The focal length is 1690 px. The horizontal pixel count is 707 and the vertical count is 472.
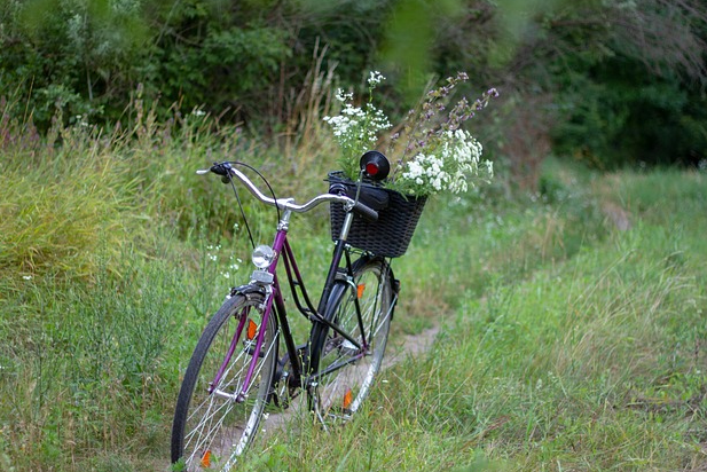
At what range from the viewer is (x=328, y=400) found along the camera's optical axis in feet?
24.7

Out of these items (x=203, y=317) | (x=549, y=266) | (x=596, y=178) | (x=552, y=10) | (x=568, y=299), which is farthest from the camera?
(x=596, y=178)

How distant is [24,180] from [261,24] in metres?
6.77

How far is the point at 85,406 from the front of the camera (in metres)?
6.69

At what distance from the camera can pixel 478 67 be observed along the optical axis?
2091 centimetres

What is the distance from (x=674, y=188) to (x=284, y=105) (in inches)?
347

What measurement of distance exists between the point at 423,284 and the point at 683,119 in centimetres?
2849

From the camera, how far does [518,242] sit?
50.9ft

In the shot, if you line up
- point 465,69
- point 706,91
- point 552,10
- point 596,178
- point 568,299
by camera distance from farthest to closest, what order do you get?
point 706,91
point 596,178
point 465,69
point 568,299
point 552,10

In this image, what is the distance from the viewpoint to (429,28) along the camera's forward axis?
446 cm

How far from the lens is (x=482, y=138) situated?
21.9m

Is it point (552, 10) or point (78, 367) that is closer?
point (552, 10)

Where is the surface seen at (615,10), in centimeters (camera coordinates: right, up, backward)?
(301, 259, -1938)

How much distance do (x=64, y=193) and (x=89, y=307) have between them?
4.31 feet

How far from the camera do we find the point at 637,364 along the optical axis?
32.0ft

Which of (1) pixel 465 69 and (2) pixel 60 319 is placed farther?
(1) pixel 465 69

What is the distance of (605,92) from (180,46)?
25.5 metres

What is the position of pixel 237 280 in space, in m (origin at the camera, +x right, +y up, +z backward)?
(-0.69, -0.26, -10.07)

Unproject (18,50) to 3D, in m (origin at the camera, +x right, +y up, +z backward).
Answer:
(-2.18, 1.20, -10.97)

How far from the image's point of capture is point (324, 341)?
23.7 ft

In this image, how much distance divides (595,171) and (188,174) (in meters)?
23.7

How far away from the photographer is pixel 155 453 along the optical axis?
272 inches
